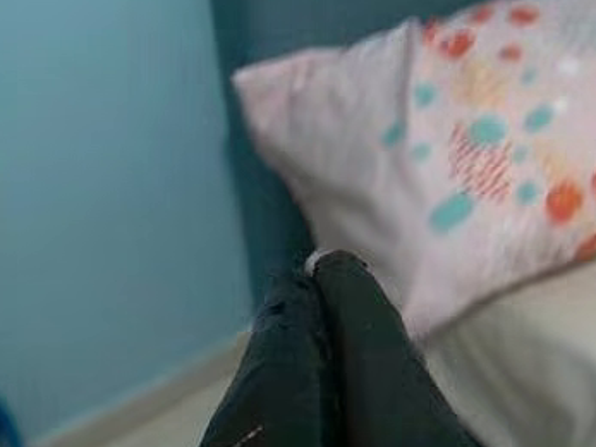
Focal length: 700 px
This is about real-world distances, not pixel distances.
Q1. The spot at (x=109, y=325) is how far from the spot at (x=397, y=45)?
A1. 50.5 cm.

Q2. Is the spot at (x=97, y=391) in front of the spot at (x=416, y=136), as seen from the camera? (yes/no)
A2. No.

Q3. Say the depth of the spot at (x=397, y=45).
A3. 67.6 cm.

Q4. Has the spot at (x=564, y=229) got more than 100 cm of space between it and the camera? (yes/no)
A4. No.

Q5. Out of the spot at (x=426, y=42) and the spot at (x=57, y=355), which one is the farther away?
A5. The spot at (x=57, y=355).

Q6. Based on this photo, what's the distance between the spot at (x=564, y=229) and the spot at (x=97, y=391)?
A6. 65.0 cm.

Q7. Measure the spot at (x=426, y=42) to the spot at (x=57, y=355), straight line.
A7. 57.8 cm.

